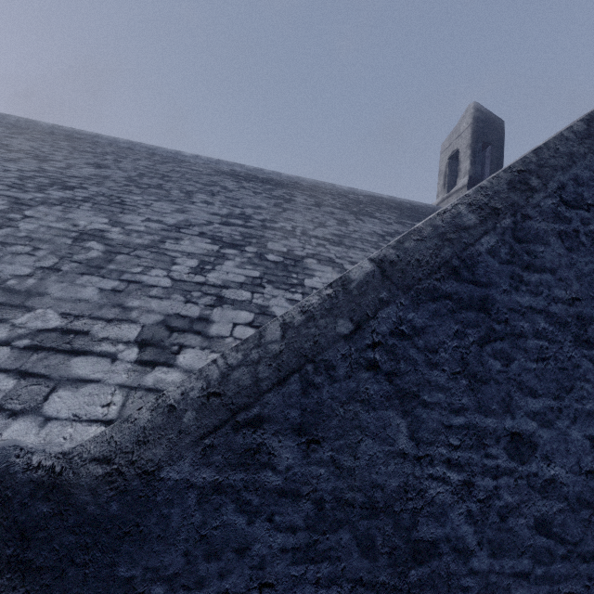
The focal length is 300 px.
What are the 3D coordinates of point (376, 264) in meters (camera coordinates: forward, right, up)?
(1.94, 0.52, 0.22)

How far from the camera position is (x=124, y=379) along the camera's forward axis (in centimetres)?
241

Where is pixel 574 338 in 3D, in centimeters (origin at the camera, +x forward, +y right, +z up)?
(208, 194, -29)

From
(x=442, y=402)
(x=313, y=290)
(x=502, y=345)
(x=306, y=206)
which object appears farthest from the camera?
(x=306, y=206)

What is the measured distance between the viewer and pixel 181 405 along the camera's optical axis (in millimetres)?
1586

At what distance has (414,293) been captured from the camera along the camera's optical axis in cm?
188

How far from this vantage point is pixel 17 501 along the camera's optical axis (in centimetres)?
136

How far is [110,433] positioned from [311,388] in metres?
1.07

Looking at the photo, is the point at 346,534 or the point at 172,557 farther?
the point at 346,534

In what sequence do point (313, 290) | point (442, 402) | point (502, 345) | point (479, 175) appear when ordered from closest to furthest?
point (442, 402) < point (502, 345) < point (313, 290) < point (479, 175)

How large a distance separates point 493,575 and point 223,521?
64.4 inches

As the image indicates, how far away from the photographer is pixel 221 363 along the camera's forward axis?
168 centimetres

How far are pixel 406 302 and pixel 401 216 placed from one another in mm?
6598

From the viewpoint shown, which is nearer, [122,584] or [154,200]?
[122,584]

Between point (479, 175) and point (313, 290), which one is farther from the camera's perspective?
point (479, 175)

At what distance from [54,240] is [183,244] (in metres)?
1.52

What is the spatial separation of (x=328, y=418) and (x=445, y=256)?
1.28m

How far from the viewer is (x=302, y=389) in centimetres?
167

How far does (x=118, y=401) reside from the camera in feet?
7.38

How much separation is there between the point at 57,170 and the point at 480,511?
26.0 feet

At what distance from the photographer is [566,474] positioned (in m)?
1.93

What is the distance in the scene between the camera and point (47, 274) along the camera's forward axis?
323cm

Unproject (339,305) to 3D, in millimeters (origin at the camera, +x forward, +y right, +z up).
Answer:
(1812, 258, -54)
